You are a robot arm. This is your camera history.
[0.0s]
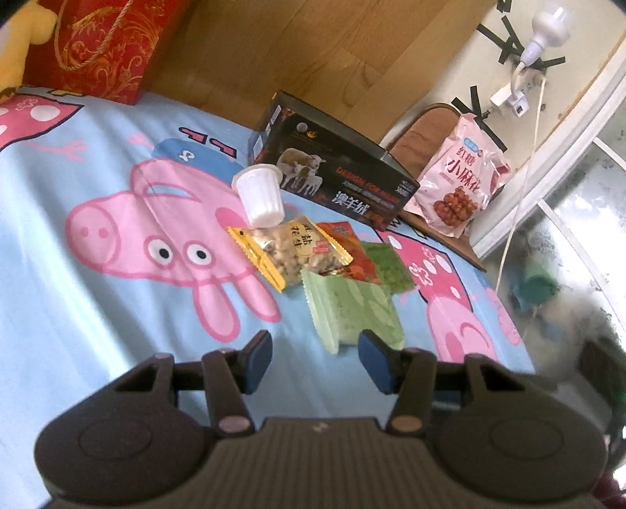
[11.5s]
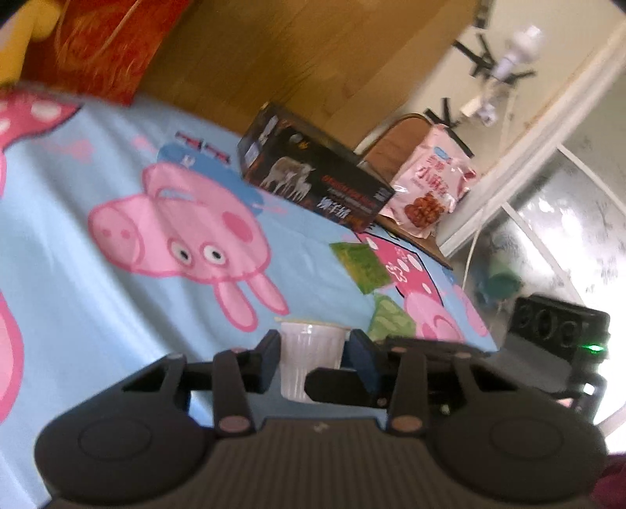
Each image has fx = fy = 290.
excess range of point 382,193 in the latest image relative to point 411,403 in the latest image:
32 centimeters.
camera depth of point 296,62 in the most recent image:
38 centimeters.
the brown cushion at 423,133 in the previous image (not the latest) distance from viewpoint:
50 centimeters.
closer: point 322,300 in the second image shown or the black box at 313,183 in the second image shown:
Point 322,300 in the second image shown.
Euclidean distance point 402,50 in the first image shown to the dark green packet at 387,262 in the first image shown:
36 centimeters.
